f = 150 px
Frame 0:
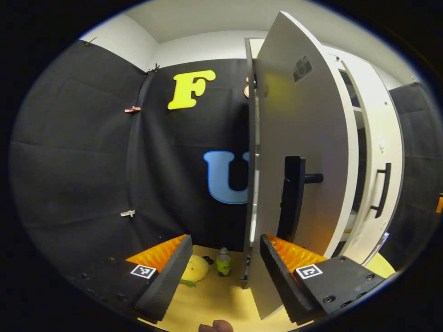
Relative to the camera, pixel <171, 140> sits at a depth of 798 millimeters.
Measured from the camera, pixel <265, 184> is 303 millimeters away.
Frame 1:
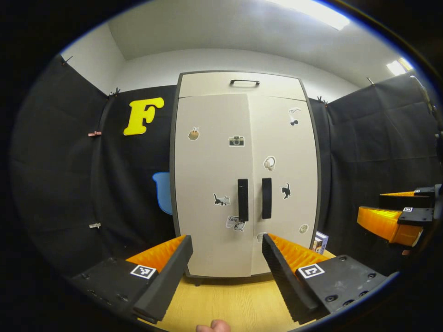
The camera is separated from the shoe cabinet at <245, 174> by 442 millimeters.
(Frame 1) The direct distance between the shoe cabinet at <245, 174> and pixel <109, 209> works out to 952 millimeters.
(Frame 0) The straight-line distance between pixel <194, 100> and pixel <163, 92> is 237 millimeters.
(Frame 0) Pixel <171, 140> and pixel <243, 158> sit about 422 millimeters from each other.
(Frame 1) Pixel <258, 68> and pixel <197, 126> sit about 1150 millimeters from each other.
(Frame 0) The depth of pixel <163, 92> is 791 millimeters.
